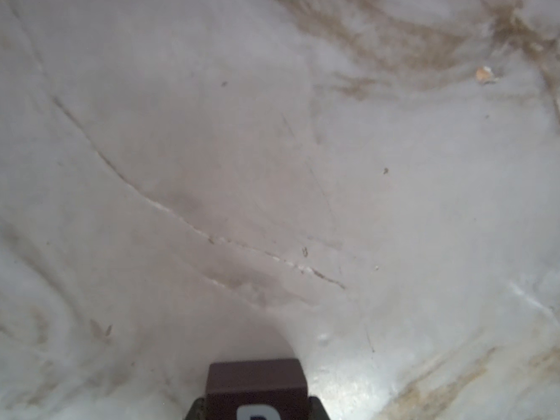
> Range to the block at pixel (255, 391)?
8.0 cm
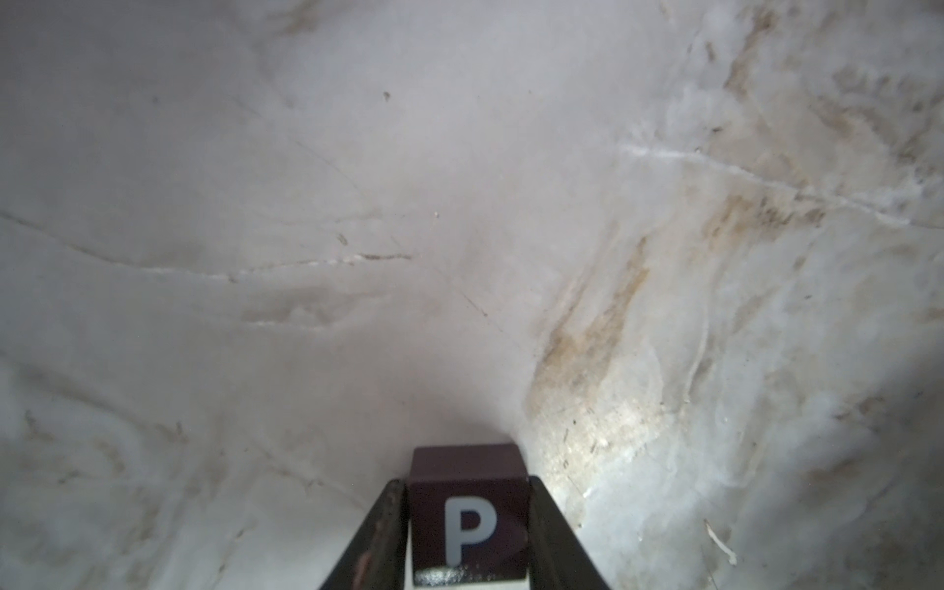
> Range to the block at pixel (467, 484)?
8.1 cm
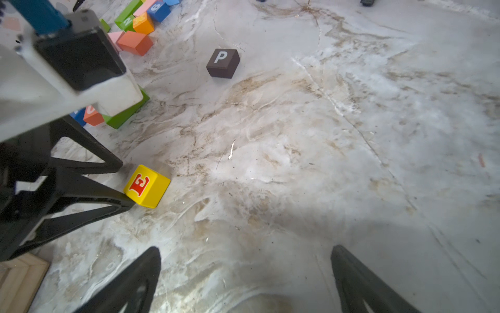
> Range to the block at pixel (224, 60)?
20.3 cm
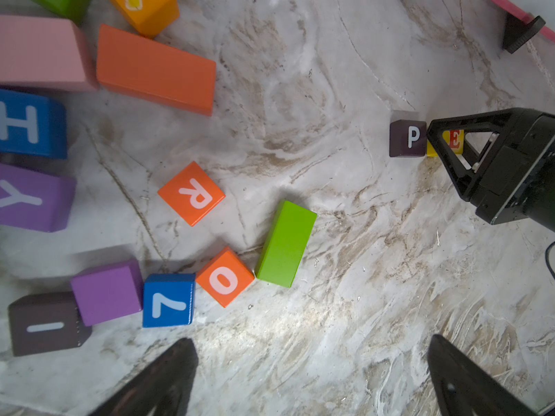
> Range to the plain green bar at pixel (289, 236)?
18.0 cm
